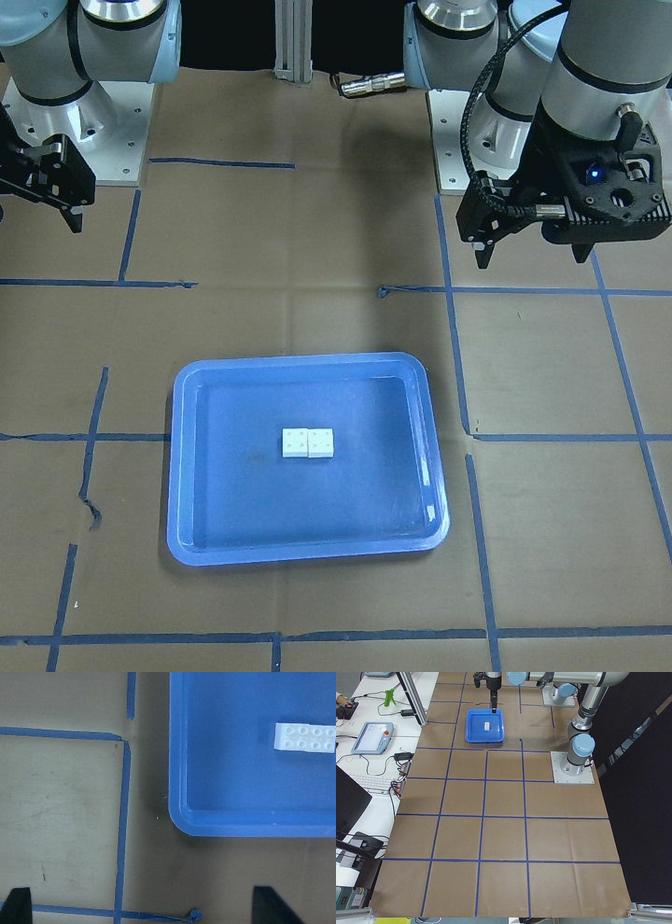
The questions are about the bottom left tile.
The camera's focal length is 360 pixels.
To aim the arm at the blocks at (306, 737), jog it twenty-one centimetres right and six centimetres up.
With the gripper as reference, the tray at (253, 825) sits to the right.
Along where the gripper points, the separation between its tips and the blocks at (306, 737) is twenty-seven centimetres.
